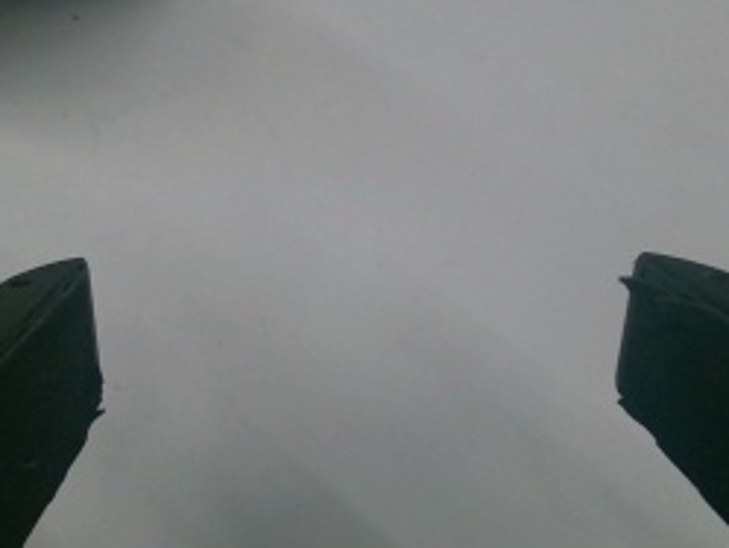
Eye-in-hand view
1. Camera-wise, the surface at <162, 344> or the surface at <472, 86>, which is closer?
surface at <162, 344>
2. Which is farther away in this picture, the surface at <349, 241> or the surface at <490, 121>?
surface at <490, 121>
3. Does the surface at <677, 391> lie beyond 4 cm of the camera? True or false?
True.
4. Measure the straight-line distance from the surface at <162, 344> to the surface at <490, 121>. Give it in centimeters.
13.4
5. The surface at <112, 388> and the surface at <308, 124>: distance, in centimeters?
9.9
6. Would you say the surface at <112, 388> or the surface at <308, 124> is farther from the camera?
surface at <308, 124>
